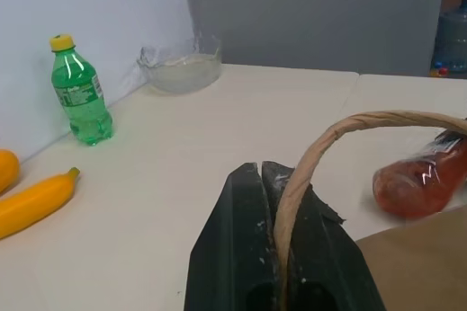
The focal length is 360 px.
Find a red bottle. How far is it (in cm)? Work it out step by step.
Pixel: (417, 185)
Endpoints: (422, 153), (447, 202)
Size in pixels = √((447 − 422)² + (202 − 153)²) = 55 px
Real size ≈ 4.7 cm
Distance from the camera = focal length × real size ÷ size in pixels = 360 × 4.7 ÷ 55 = 30.8 cm
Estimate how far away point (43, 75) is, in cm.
53.9
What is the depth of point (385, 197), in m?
0.319
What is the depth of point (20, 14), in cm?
49.8
